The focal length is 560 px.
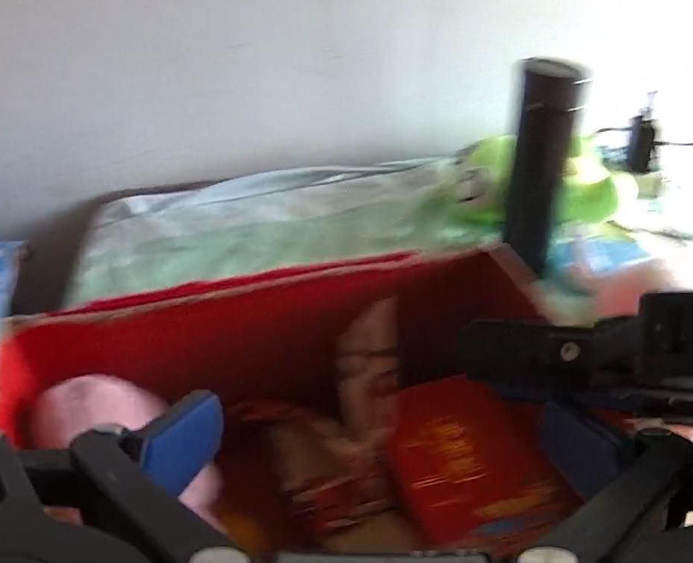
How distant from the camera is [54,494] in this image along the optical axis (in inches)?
3.35

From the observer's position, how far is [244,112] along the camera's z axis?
61.9 cm

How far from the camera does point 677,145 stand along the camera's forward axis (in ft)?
2.532

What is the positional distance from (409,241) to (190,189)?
0.270m

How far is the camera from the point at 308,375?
33.4 centimetres

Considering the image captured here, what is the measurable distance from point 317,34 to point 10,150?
1.290ft

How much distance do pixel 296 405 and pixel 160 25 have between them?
0.438 metres

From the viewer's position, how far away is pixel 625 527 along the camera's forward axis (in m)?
0.064

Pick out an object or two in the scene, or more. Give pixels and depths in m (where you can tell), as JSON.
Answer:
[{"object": "red box", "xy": [220, 294], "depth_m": 0.288}, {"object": "tall black cylinder", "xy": [543, 156], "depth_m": 0.432}, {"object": "red packet", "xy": [468, 471], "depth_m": 0.298}, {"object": "green plush", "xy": [599, 182], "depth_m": 0.522}, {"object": "pink roll", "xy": [93, 411]}, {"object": "pale green bedcover", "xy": [258, 223], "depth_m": 0.569}]

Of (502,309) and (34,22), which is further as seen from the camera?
(34,22)

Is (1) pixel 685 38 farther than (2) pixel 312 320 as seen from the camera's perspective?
Yes

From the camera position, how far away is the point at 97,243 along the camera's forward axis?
54.2 cm

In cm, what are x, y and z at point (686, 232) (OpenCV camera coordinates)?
(40.4, -5.6, 57.6)

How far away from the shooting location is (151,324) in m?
0.284

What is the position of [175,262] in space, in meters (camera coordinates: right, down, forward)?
(-0.163, -0.018, 0.517)

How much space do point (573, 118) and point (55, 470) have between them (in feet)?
1.432

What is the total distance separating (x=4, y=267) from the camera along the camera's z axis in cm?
51.9
